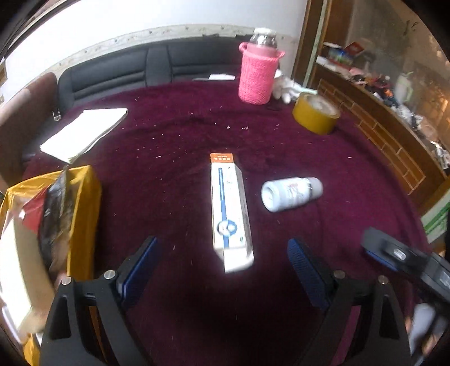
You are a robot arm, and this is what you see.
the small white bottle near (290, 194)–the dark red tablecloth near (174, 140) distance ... 7.6 inches
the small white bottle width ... 1.4 inches
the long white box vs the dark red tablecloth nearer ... the long white box
